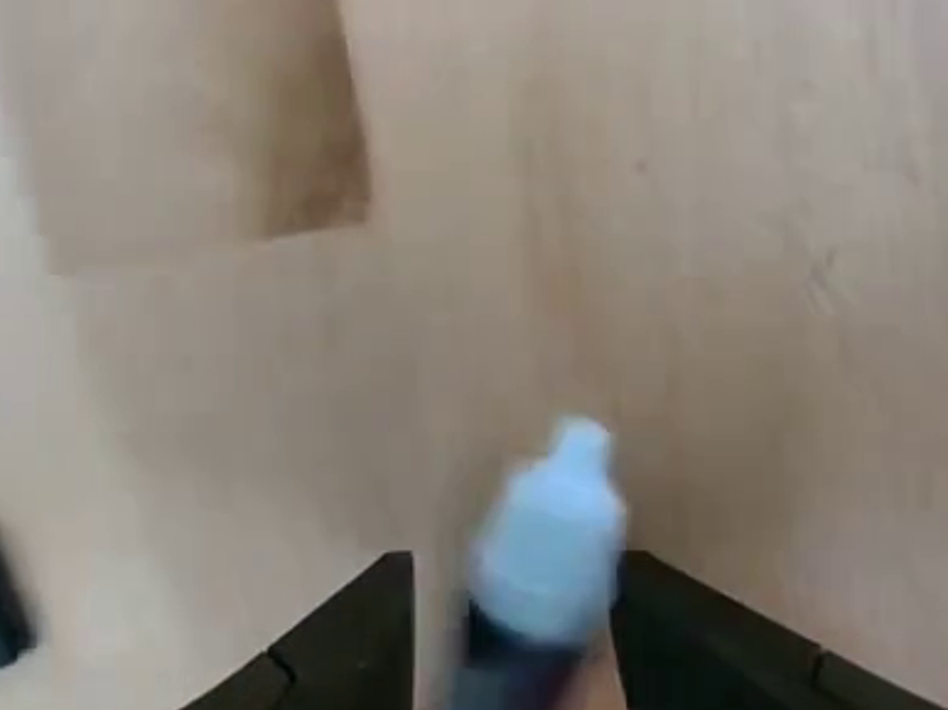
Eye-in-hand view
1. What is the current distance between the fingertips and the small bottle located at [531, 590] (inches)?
~0.2 in
